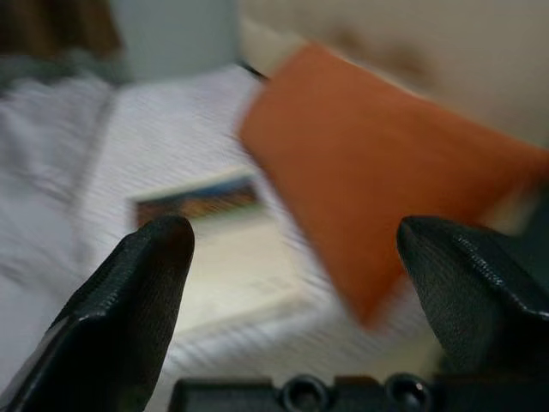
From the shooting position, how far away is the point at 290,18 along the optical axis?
0.767m

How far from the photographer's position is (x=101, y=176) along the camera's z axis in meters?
0.636

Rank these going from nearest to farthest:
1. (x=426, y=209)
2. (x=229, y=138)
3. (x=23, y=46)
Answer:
1. (x=426, y=209)
2. (x=229, y=138)
3. (x=23, y=46)

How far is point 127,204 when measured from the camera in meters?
0.558

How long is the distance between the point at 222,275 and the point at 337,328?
0.154m

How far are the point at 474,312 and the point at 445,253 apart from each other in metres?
0.014

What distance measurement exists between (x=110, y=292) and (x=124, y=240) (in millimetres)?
20

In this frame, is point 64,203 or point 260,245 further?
point 64,203

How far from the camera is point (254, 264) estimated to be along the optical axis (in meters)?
0.445

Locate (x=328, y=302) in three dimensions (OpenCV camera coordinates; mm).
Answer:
(64, 118, 413)

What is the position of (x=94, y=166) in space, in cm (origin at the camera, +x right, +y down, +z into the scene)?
(-34.5, -7.1, 66.7)

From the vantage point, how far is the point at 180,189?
0.585 metres

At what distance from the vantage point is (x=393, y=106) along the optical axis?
41.3cm

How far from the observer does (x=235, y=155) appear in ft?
2.216

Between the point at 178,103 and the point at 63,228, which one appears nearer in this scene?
the point at 63,228

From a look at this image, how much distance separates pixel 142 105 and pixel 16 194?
47.3 centimetres

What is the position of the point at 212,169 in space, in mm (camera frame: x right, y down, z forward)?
(-113, -61, 635)

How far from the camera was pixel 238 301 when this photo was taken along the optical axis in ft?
1.324

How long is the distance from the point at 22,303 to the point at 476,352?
1.552 feet

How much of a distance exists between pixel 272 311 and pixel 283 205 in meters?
0.179

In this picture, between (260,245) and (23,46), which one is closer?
(260,245)

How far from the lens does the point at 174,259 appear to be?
85 mm

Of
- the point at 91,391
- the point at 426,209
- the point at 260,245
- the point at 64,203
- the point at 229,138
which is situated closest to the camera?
the point at 91,391
